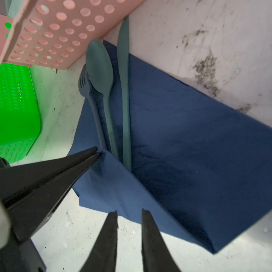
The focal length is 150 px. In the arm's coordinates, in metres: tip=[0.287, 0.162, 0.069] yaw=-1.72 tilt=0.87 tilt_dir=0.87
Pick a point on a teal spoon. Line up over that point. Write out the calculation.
Teal spoon: pixel (100, 68)
Going straight down, the gripper lands at: (168, 191)
Gap right in the image ≈ -0.071 m
Gap up in the image ≈ 0.110 m
Image right, in the arm's axes = (cos(yaw), sin(yaw)) = (cos(-1.72), sin(-1.72)) = (-0.149, -0.989)
Image up, in the arm's axes = (-sin(yaw), cos(yaw)) = (0.989, -0.149)
Move = gap right · image right + gap up · image up = -0.071 · (-0.149, -0.989) + 0.110 · (0.989, -0.149) = (0.119, 0.054) m
Goal = tip + move = (0.287, 0.162) + (0.119, 0.054) = (0.406, 0.216) m
Distance to move = √(0.119² + 0.054²) = 0.131 m
Lined up before the move (within 0.02 m)? 0.131 ≥ 0.02, so no
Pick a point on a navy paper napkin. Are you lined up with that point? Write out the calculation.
Navy paper napkin: pixel (218, 153)
Going straight down, the gripper lands at: (168, 191)
Gap right in the image ≈ 0.038 m
Gap up in the image ≈ 0.036 m
Image right, in the arm's axes = (cos(yaw), sin(yaw)) = (cos(-1.72), sin(-1.72)) = (-0.149, -0.989)
Image up, in the arm's axes = (-sin(yaw), cos(yaw)) = (0.989, -0.149)
Move = gap right · image right + gap up · image up = 0.038 · (-0.149, -0.989) + 0.036 · (0.989, -0.149) = (0.030, -0.043) m
Goal = tip + move = (0.287, 0.162) + (0.030, -0.043) = (0.317, 0.119) m
Distance to move = √(0.030² + (-0.043)²) = 0.052 m
Lined up (within 0.02 m)? 0.052 ≥ 0.02, so no
